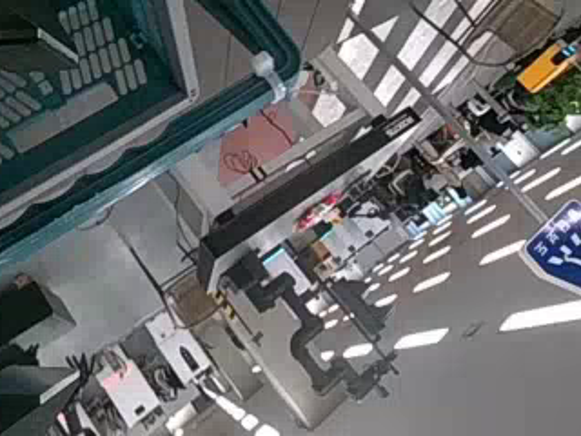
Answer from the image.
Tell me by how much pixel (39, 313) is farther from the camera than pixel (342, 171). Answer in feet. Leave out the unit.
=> 1.5
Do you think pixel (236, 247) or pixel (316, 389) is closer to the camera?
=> pixel (236, 247)
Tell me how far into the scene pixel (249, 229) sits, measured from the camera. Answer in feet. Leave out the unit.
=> 4.7
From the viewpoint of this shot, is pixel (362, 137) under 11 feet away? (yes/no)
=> yes
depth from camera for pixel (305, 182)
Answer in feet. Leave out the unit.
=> 5.4
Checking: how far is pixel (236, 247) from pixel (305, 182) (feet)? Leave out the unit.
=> 1.4
